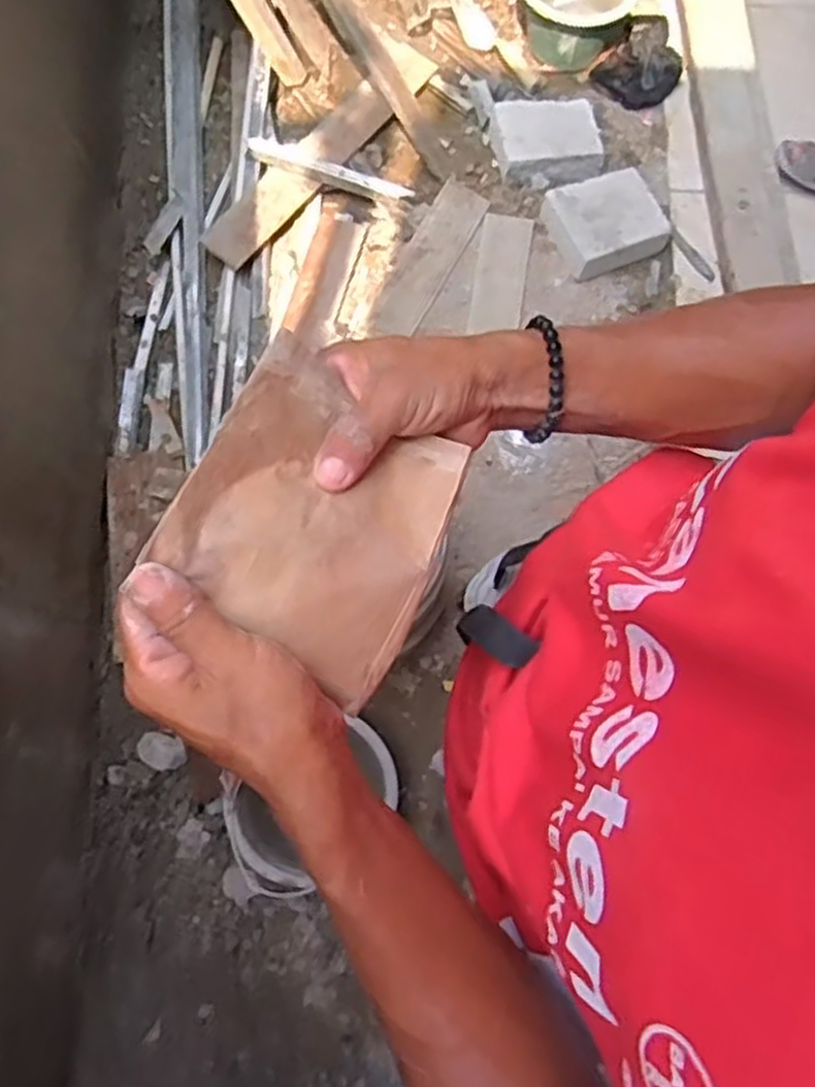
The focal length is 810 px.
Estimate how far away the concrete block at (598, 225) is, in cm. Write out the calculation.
Edges: (552, 241), (658, 203)
Real size ≈ 21.7 cm
Apparent size = √((658 - 552)² + (241 - 203)²) = 113 px
Depth = focal length · real size / apparent size = 810 · 21.7 / 113 = 155.5 cm
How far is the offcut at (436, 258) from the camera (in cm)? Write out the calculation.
Edges: (467, 187), (381, 335)
Real size ≈ 33.2 cm
Apparent size = √((467 - 381)² + (335 - 187)²) = 171 px
Depth = focal length · real size / apparent size = 810 · 33.2 / 171 = 157.3 cm
